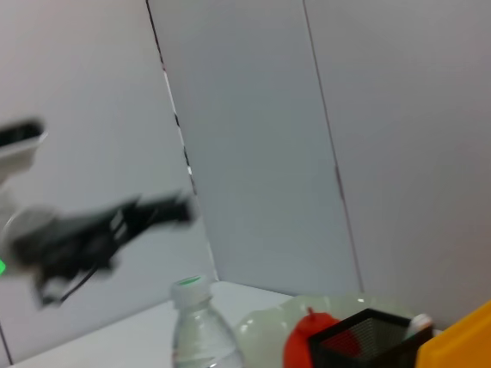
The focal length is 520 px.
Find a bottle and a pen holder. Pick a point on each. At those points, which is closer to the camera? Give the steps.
Bottle: pixel (207, 360), depth ≈ 42.0 cm
Pen holder: pixel (368, 365), depth ≈ 36.7 cm
Compare the depths: 36.7 < 42.0
Answer: pen holder
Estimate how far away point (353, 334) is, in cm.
45.1
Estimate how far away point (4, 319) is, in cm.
87.3
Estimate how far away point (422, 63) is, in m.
0.55
